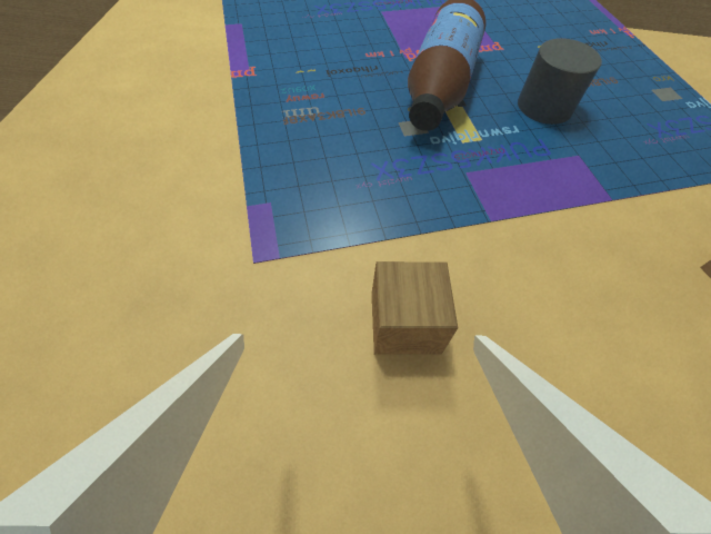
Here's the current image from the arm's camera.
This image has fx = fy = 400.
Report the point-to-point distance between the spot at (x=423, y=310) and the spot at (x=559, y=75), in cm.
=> 28.2
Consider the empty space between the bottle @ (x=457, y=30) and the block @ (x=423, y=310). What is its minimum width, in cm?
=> 16.3
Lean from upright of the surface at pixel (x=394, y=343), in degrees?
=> 0
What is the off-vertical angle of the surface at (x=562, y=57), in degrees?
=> 90
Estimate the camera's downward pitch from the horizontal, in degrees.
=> 58
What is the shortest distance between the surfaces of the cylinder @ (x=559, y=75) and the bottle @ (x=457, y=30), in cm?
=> 5.4
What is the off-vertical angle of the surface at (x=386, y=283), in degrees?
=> 90
